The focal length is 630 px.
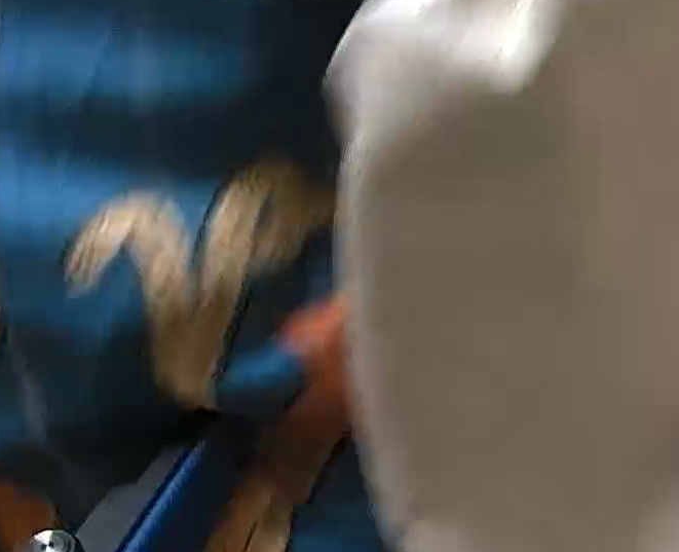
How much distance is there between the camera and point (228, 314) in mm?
93

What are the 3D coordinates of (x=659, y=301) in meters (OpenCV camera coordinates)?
(0.053, 0.005, 0.094)

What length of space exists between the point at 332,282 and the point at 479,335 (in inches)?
0.97

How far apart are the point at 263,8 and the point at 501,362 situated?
0.214 ft

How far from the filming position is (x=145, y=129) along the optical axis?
0.088m

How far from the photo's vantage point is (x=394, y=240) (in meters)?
0.086

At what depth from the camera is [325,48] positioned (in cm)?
9.6

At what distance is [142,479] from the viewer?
0.090 meters

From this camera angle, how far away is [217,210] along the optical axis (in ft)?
0.297

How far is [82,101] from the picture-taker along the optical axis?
0.086 metres

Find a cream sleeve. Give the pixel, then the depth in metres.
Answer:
(659, 203), 0.093 metres

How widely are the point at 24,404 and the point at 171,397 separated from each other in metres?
0.025

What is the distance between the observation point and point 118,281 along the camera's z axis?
87mm

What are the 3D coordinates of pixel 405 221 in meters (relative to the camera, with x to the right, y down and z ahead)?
(0.009, -0.007, 0.086)
